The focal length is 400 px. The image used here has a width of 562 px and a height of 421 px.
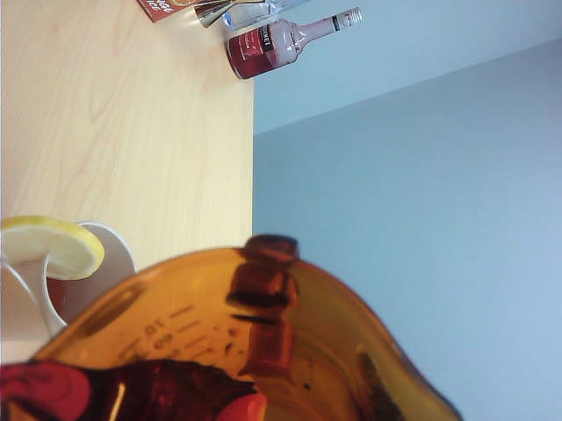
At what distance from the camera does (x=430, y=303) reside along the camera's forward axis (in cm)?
158.6

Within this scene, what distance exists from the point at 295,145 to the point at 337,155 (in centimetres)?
28.9

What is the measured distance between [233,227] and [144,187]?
226mm

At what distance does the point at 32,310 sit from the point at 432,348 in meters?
1.534

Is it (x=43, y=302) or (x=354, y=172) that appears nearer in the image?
(x=43, y=302)

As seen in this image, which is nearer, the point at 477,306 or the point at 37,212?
the point at 37,212

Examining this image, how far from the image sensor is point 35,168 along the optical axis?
13.45 inches

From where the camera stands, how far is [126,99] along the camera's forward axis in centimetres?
48.7

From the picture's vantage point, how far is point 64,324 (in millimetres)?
227

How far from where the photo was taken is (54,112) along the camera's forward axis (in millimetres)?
376

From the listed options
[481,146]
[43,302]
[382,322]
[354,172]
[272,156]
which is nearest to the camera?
[43,302]

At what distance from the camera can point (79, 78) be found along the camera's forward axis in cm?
41.8

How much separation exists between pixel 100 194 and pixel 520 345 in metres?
1.498

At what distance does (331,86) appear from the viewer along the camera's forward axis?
85.83 inches

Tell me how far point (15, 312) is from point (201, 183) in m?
0.393

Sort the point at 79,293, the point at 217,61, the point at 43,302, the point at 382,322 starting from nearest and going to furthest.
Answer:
the point at 43,302 < the point at 79,293 < the point at 217,61 < the point at 382,322

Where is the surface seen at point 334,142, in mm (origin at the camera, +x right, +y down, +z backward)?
(264, -367, -2189)

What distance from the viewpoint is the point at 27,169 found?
33.5 centimetres

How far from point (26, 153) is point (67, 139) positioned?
0.049m

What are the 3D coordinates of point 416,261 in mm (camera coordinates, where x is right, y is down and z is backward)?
(550, 222, -1685)

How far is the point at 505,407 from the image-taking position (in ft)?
4.393

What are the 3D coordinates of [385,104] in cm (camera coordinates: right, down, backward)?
(53.8, -56.9, -217.8)

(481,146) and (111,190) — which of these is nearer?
(111,190)
